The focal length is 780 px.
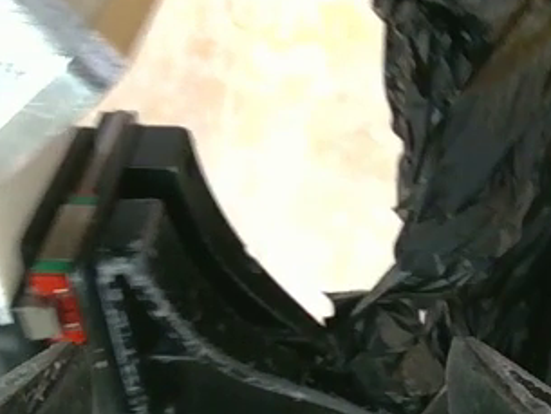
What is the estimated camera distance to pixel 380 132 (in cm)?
44.8

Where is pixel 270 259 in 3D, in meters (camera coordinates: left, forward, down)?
(0.003, 0.485, 0.033)

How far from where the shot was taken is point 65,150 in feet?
0.637

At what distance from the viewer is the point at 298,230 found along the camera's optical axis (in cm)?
47.4

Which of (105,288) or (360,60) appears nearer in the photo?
(105,288)

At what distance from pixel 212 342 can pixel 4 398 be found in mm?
79

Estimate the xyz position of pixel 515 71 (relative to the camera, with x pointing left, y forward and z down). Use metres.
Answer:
(-0.063, 0.204, -0.035)

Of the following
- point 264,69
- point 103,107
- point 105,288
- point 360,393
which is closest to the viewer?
point 105,288

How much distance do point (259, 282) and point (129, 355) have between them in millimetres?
48

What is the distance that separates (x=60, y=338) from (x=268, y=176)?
331 mm

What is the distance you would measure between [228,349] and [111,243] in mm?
40

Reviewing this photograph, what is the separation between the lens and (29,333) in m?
0.165

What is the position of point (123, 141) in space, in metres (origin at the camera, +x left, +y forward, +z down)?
(0.038, 0.199, -0.016)

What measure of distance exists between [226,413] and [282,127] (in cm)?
30.9

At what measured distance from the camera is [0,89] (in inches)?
5.31

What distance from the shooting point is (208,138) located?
530 millimetres

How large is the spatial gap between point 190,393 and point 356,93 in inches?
11.77

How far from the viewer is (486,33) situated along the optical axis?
203 mm

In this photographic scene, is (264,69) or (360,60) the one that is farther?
(264,69)

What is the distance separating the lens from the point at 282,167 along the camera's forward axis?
1.602ft

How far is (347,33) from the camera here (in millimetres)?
471

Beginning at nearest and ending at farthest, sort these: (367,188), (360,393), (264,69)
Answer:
(360,393) < (367,188) < (264,69)
